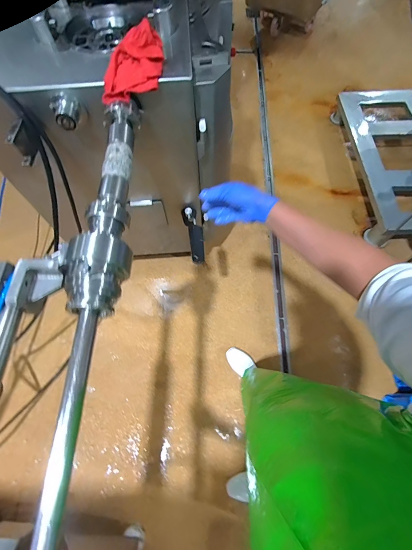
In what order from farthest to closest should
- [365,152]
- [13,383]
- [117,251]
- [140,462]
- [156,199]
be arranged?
[365,152]
[13,383]
[140,462]
[156,199]
[117,251]

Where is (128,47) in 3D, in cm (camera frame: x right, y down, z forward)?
(-19.8, -58.0, 70.8)

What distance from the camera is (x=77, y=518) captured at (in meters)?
1.17

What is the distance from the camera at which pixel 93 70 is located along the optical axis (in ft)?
2.77

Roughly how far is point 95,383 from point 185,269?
0.79 metres

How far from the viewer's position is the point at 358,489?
0.21 m

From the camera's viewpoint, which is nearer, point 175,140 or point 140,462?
point 175,140

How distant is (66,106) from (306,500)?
0.93 metres

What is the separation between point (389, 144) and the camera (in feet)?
6.66

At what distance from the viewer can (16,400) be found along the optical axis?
1436mm

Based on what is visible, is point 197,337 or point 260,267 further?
point 260,267

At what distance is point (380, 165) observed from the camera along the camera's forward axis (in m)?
1.71

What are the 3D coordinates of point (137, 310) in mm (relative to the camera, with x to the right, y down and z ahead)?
(-394, 205, 1591)

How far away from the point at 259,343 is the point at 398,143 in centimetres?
178.8

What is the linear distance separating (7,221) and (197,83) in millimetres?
1582

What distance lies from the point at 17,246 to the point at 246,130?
1.83m

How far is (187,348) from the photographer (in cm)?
150.6

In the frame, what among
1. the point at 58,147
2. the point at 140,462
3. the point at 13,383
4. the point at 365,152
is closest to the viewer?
the point at 58,147

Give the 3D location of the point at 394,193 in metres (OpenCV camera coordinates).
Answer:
(1.176, -0.510, 1.727)

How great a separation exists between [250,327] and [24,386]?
1225 mm

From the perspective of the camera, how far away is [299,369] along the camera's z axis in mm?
1443

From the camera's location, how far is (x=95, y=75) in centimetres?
85.3
